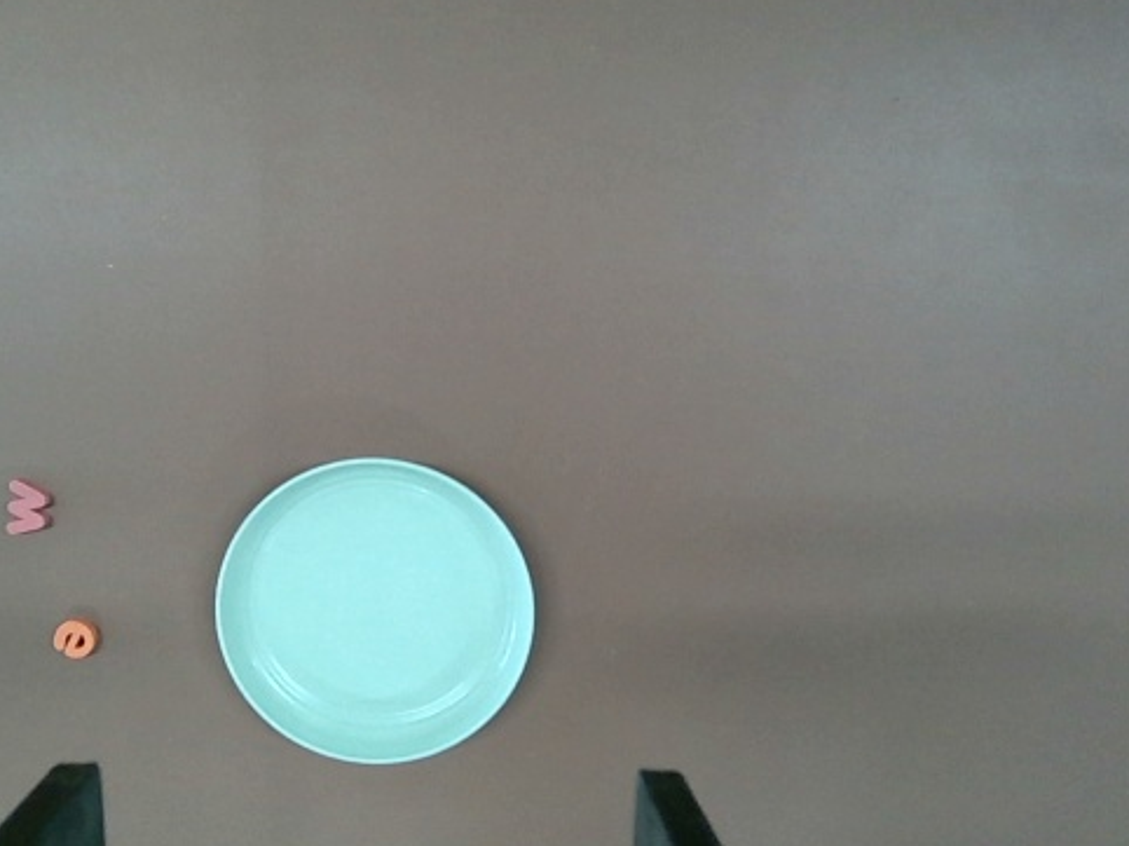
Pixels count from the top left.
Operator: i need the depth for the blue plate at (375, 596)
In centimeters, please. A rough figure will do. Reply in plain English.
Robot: The blue plate at (375, 596) is at a depth of 58 cm.
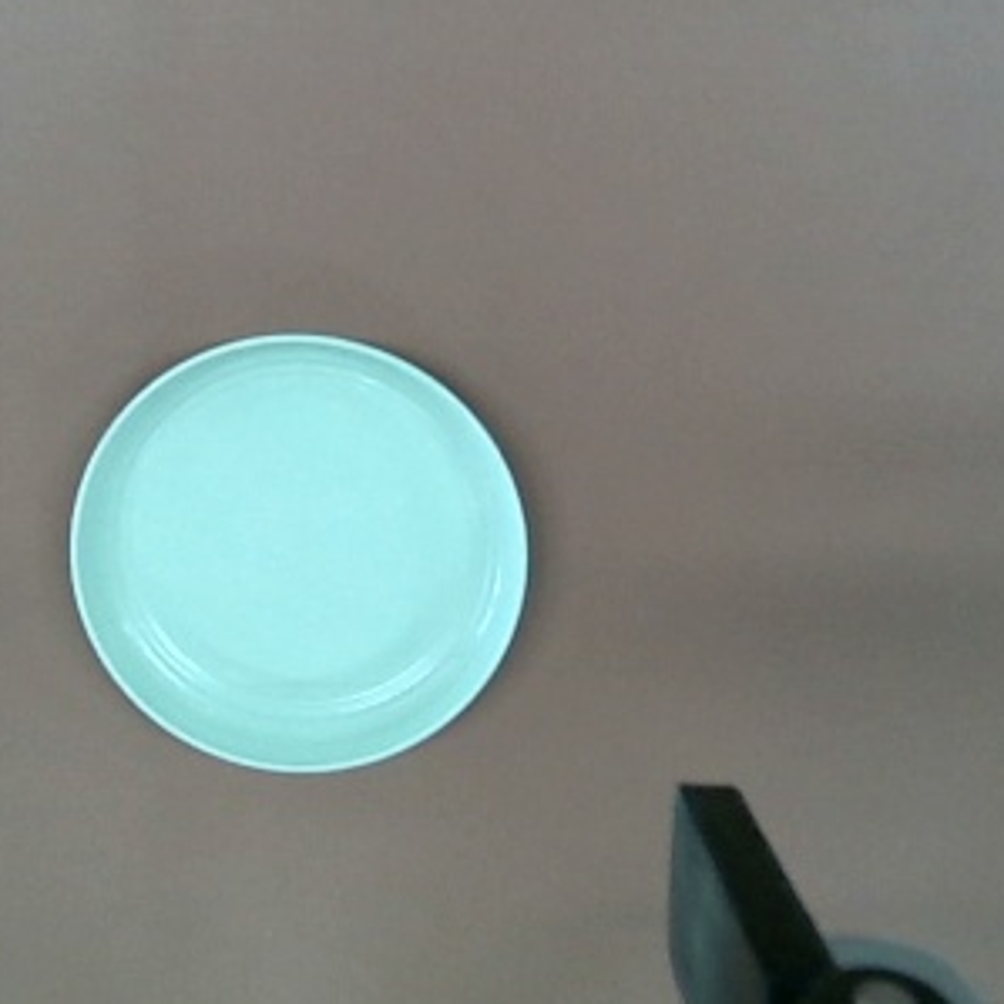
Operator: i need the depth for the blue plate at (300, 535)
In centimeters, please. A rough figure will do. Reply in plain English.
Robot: The blue plate at (300, 535) is at a depth of 58 cm.
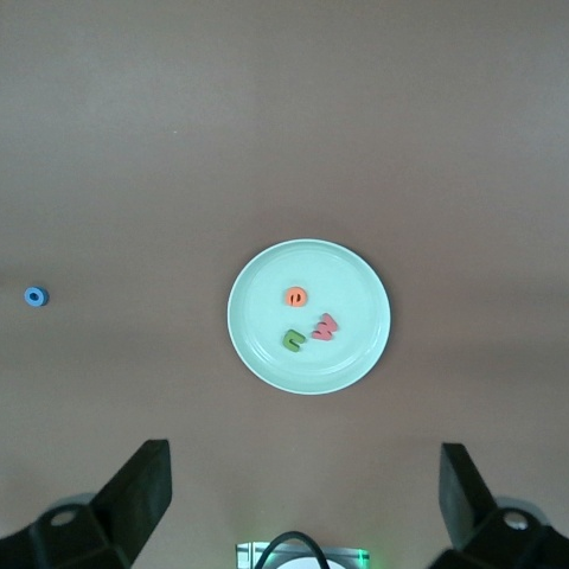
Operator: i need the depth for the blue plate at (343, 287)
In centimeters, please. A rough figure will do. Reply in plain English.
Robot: The blue plate at (343, 287) is at a depth of 56 cm.
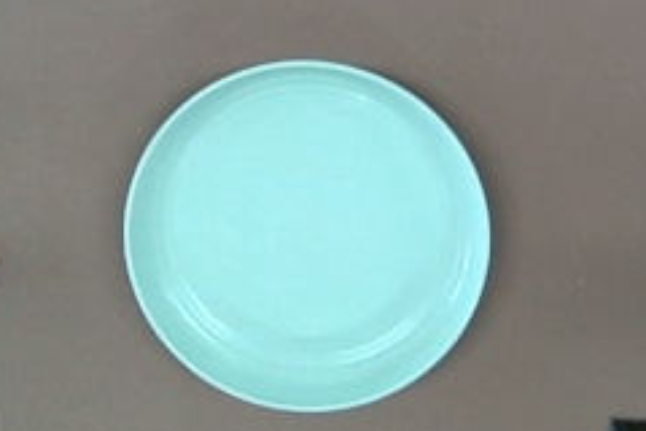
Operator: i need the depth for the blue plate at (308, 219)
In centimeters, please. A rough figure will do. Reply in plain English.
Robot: The blue plate at (308, 219) is at a depth of 58 cm.
